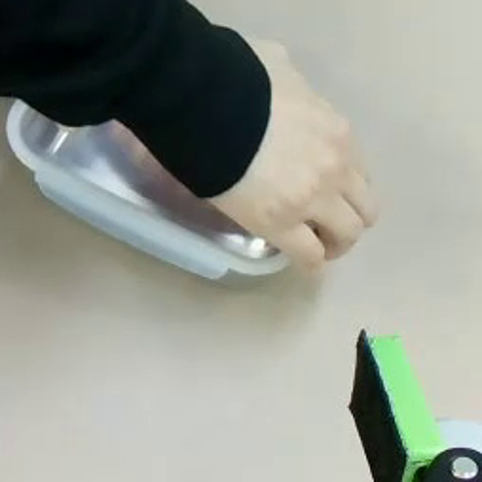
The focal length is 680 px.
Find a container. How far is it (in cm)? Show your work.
Position in the image: (99, 188)
Endpoints: (9, 114), (261, 274)
Size in pixels = √((261 − 9)² + (274 − 114)²) = 299 px
Real size ≈ 18.5 cm
Depth = focal length × real size ÷ size in pixels = 680 × 18.5 ÷ 299 = 42.1 cm
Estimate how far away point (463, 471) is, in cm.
9.5
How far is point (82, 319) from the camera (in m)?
0.414
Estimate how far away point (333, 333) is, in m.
0.432
